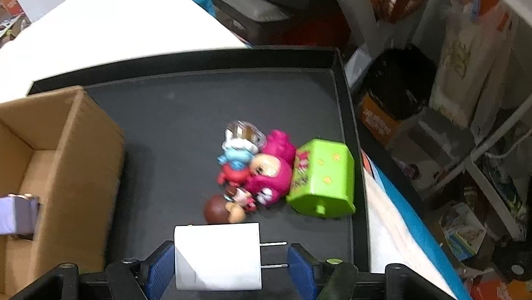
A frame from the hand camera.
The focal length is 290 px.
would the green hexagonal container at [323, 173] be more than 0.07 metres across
Nope.
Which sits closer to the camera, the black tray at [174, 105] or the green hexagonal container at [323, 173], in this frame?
The green hexagonal container.
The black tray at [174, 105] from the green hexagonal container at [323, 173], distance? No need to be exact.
0.18 metres.
